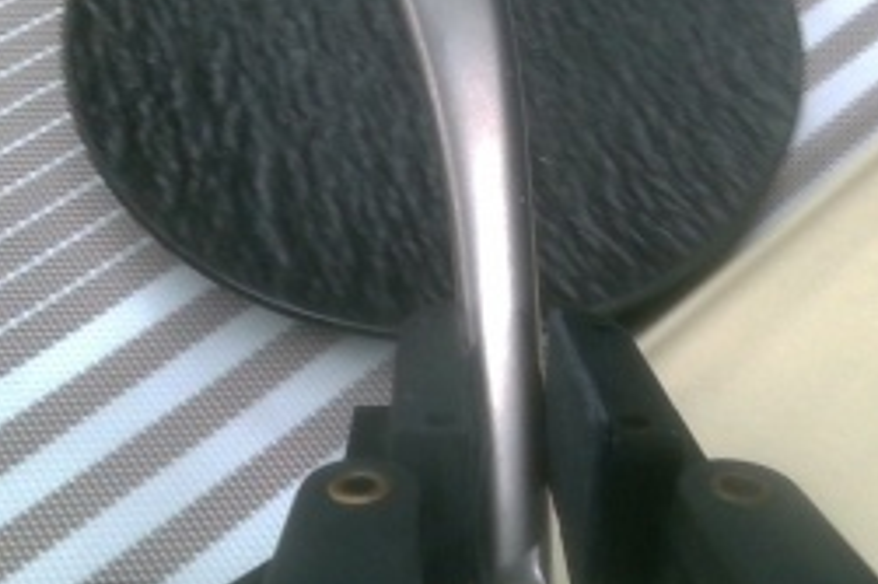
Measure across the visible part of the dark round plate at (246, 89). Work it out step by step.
Physical span ≈ 19.2 cm
Opposite edges: (75, 117), (792, 117)
Span in the image = 792 - 75 = 717 px
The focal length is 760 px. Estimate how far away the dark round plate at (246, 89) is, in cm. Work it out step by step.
Depth = focal length · physical span / span in the image = 760 · 19.2 / 717 = 20.4 cm
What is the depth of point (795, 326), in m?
0.20
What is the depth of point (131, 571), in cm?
17.4
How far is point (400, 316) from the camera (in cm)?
17.9
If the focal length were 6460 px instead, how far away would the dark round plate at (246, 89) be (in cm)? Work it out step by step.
Depth = focal length · physical span / span in the image = 6460 · 19.2 / 717 = 173.0 cm
